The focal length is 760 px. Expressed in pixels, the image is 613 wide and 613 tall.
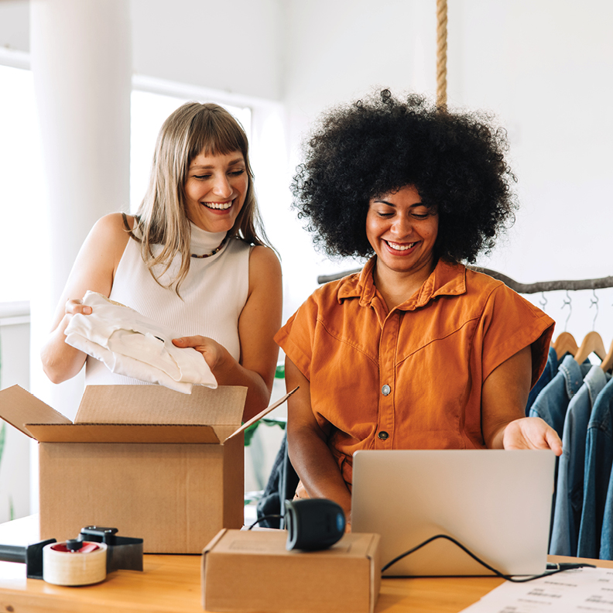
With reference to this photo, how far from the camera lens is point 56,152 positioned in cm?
256

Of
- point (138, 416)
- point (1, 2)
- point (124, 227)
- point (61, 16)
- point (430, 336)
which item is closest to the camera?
point (138, 416)

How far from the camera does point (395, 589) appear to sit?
1041mm

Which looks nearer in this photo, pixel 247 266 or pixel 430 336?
pixel 430 336

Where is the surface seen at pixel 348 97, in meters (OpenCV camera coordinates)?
(0.24, -1.17, 4.23)

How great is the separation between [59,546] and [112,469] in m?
0.14

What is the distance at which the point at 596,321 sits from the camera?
10.5 feet

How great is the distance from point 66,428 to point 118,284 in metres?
0.64

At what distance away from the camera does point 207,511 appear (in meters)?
1.16

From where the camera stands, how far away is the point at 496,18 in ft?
12.1

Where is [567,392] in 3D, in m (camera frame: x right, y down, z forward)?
(0.72, 0.24, 2.10)

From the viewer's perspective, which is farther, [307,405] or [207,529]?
[307,405]

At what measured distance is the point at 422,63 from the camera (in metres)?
3.88

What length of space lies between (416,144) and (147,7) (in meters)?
2.56

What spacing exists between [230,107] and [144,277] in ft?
9.48

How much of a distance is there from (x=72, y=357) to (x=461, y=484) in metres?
0.95

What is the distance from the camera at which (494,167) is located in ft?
5.57

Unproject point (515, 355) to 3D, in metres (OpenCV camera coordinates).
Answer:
(0.41, 0.10, 1.49)

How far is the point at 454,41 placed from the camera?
3.80 m

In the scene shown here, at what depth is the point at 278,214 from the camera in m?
4.53

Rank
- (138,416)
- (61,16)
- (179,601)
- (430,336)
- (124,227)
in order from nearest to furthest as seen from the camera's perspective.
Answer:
(179,601) → (138,416) → (430,336) → (124,227) → (61,16)

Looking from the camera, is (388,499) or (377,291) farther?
(377,291)

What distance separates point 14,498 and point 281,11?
3.01m
